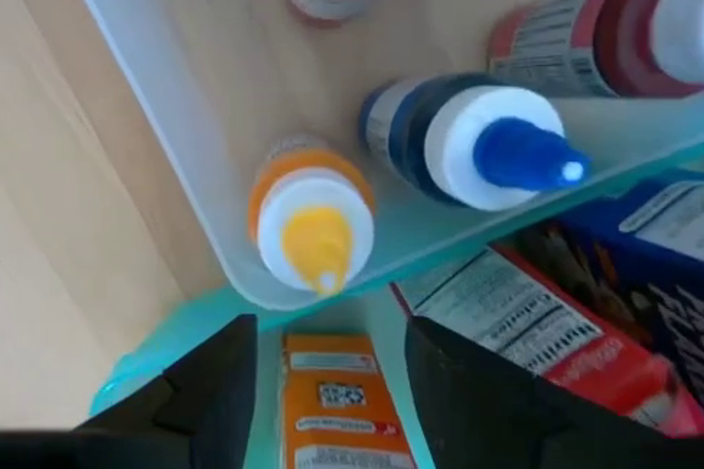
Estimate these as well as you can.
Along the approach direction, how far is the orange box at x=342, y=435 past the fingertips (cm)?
2.0

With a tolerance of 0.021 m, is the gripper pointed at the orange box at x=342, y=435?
No.

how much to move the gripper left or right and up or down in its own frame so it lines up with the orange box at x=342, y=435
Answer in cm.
right: 0.5 / down: 4.6

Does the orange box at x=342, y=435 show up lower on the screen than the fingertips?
Yes.

